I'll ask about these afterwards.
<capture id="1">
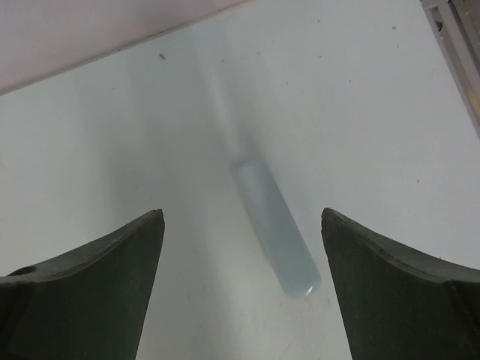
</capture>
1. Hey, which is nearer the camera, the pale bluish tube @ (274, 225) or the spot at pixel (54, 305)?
the spot at pixel (54, 305)
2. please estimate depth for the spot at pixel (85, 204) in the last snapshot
around 25.6 centimetres
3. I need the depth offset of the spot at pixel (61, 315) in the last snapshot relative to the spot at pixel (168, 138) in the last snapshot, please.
around -18.6 centimetres
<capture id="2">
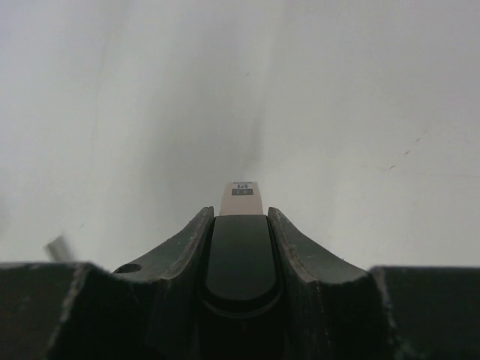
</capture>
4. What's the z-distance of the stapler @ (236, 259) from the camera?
around 9.5 centimetres
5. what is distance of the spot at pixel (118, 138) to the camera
around 29.6 centimetres
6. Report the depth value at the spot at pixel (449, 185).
around 25.8 centimetres
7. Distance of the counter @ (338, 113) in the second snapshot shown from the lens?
around 27.7 centimetres
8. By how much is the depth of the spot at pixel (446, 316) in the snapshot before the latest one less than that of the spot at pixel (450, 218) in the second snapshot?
19.6 centimetres
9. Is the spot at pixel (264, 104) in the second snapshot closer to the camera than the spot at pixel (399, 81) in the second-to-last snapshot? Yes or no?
no
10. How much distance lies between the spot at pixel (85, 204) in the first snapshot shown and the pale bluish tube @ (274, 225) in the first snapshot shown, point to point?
around 16.5 centimetres
